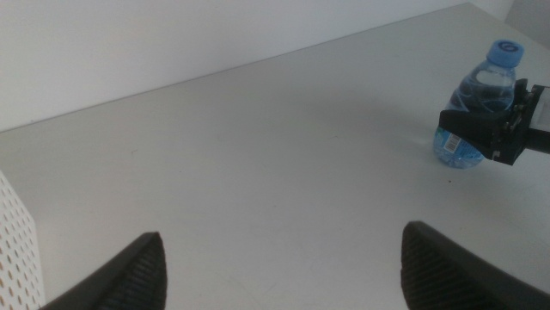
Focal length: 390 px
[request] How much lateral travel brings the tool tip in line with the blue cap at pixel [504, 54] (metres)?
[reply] Just about 0.233m right.
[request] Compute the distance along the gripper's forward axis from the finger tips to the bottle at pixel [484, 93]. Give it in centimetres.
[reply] Roughly 32.4cm ahead of the tips.
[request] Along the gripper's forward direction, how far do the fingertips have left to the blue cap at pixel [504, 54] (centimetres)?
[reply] Estimated 31.2cm.
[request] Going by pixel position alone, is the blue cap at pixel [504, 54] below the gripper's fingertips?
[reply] No.
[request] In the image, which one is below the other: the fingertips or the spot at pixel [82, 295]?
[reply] In the image, the spot at pixel [82, 295] is below the fingertips.
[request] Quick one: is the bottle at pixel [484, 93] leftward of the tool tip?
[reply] no
